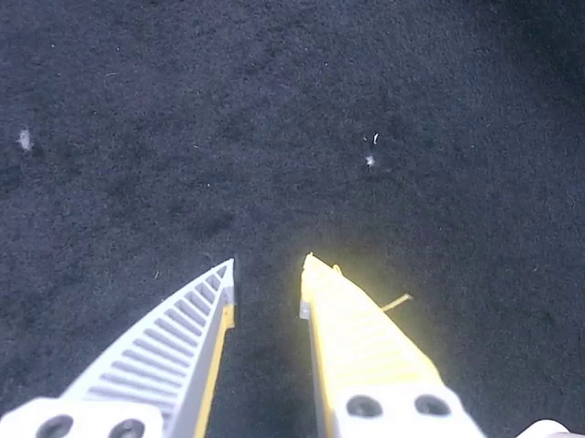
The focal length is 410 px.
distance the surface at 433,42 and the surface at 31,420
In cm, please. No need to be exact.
Somewhere around 29 cm.
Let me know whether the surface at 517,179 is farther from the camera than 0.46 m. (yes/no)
No.
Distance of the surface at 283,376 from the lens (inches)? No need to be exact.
It's 7 in away.
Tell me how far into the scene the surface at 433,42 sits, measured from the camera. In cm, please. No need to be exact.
Estimated at 27 cm.
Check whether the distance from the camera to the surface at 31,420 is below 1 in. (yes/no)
No.
